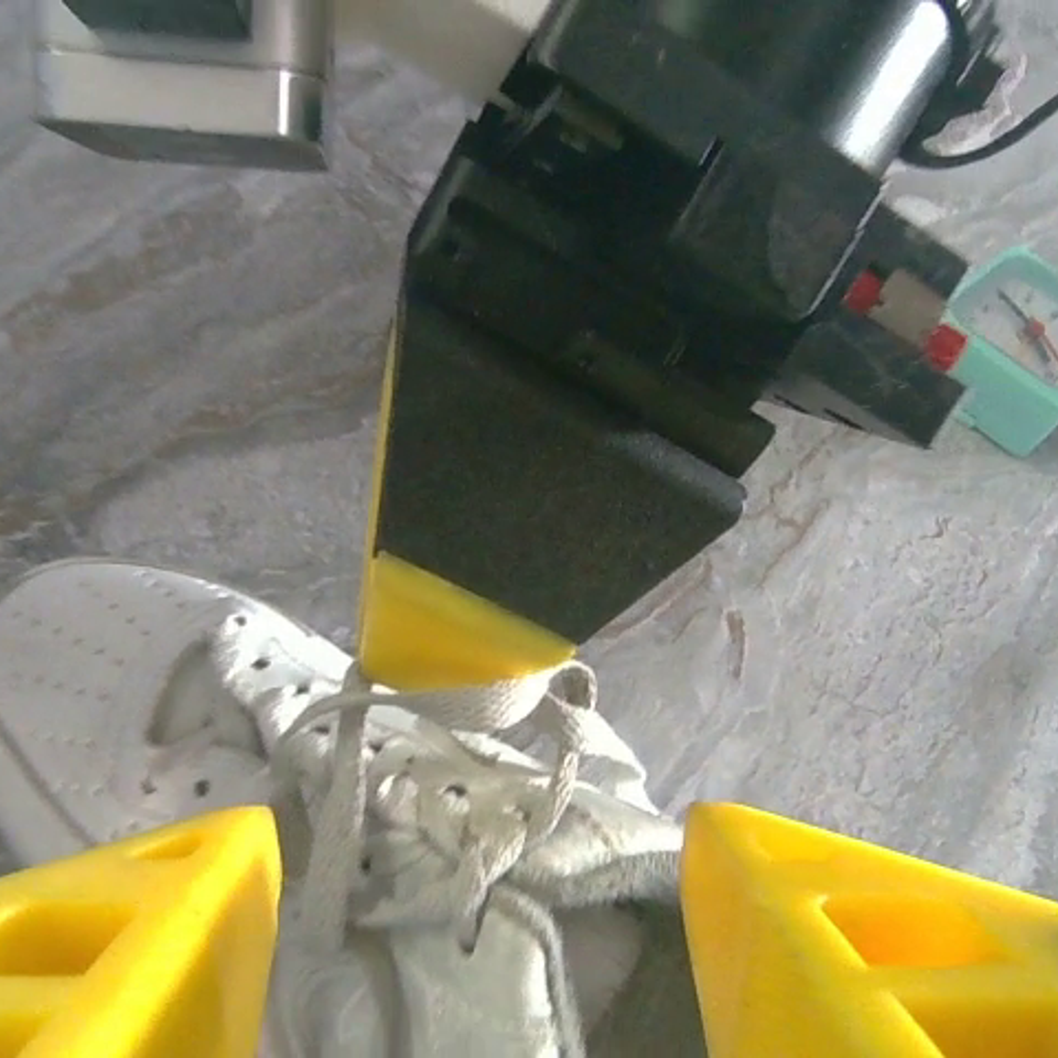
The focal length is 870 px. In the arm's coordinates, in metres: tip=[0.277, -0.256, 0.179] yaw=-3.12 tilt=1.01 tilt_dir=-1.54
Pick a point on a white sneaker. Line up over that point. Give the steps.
White sneaker: at (483, 893)
Spot straight below the gripper: (486, 935)
Gap right in the image ≈ -0.001 m
Gap up in the image ≈ 0.007 m
Image right, in the arm's axes = (cos(yaw), sin(yaw)) = (cos(-3.12), sin(-3.12)) = (-1.000, -0.022)
Image up, in the arm's axes = (-sin(yaw), cos(yaw)) = (0.022, -1.000)
Move = gap right * image right + gap up * image up = -0.001 * (-1.000, -0.022) + 0.007 * (0.022, -1.000) = (0.001, -0.007) m
Goal = tip + move = (0.277, -0.256) + (0.001, -0.007) = (0.278, -0.263) m
Length of the move = sqrt(0.001^2 + (-0.007)^2) = 0.007 m
Already lined up (within 0.02 m)? 0.007 < 0.02, so yes
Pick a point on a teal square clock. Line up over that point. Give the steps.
Teal square clock: at (1045, 342)
Spot straight below the gripper: (486, 935)
Gap right in the image ≈ 0.207 m
Gap up in the image ≈ 0.211 m
Image right, in the arm's axes = (cos(yaw), sin(yaw)) = (cos(-3.12), sin(-3.12)) = (-1.000, -0.022)
Image up, in the arm's axes = (-sin(yaw), cos(yaw)) = (0.022, -1.000)
Move = gap right * image right + gap up * image up = 0.207 * (-1.000, -0.022) + 0.211 * (0.022, -1.000) = (-0.202, -0.216) m
Goal = tip + move = (0.277, -0.256) + (-0.202, -0.216) = (0.075, -0.472) m
Length of the move = sqrt((-0.202)^2 + (-0.216)^2) = 0.296 m
Already lined up (within 0.02 m)? 0.296 >= 0.02, so no
